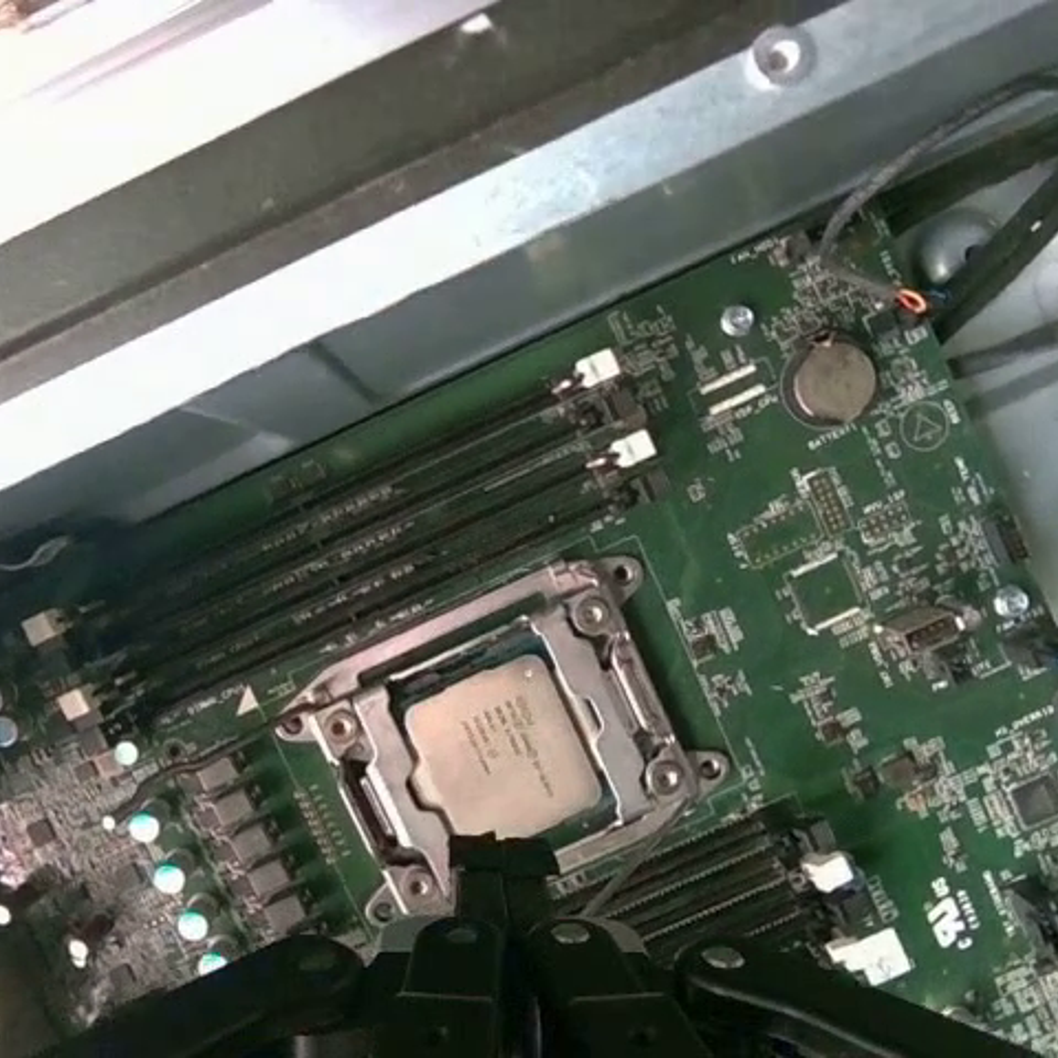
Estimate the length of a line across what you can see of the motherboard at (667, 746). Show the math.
Real span ≈ 28.7 cm
Edges: (29, 969), (1047, 615)
Span in the image = √((1047 - 29)² + (969 - 615)²) = 1078 px
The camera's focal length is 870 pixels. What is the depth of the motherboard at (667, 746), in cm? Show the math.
Distance from the camera = focal length · real span / span in the image = 870 · 28.7 / 1078 = 23.2 cm
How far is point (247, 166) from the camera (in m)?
0.073
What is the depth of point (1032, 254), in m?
0.225
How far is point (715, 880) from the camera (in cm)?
22.8
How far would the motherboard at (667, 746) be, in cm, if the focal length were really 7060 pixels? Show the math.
Distance from the camera = focal length · real span / span in the image = 7060 · 28.7 / 1078 = 188.0 cm
